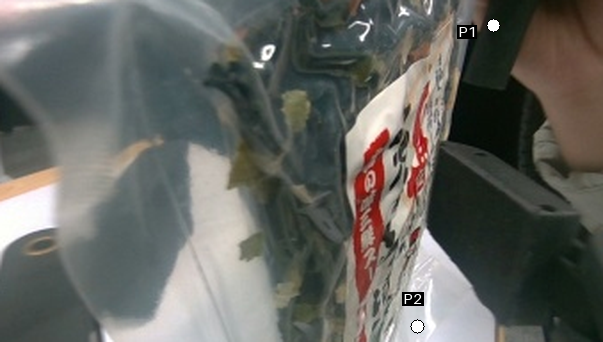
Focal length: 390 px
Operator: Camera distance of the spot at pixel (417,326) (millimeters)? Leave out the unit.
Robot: 347
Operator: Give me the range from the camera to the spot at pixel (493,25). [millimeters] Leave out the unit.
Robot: 228
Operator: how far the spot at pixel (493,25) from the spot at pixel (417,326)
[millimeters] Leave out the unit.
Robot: 254
